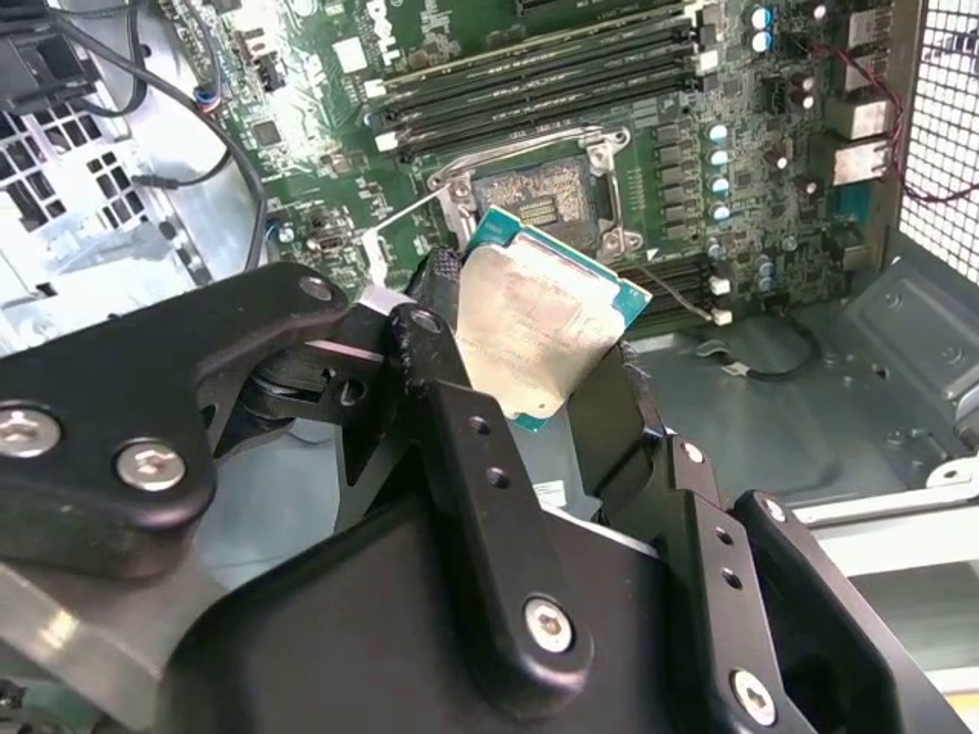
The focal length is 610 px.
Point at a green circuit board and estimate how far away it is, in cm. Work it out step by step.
Position in the image: (358, 100)
Edges: (254, 157), (813, 157)
Size in the image = 813 - 254 = 559 px
Real size: about 27.9 cm
Depth = focal length * real size / size in the image = 610 * 27.9 / 559 = 30.4 cm
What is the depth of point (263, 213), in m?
0.301
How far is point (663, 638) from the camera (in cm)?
7.7
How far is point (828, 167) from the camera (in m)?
0.280
